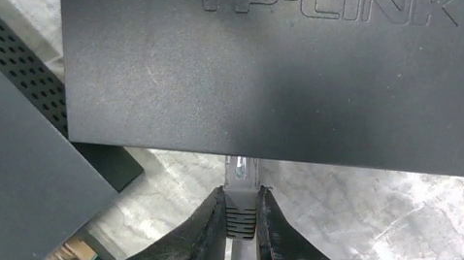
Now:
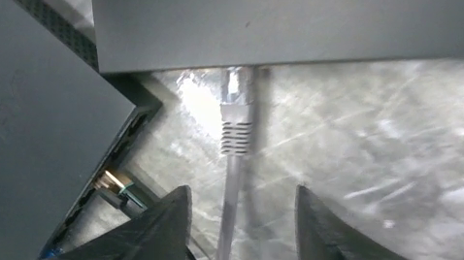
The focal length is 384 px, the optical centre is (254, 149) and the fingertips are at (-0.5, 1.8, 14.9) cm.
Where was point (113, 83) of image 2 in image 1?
[86, 155]
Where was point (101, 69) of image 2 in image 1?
[72, 135]
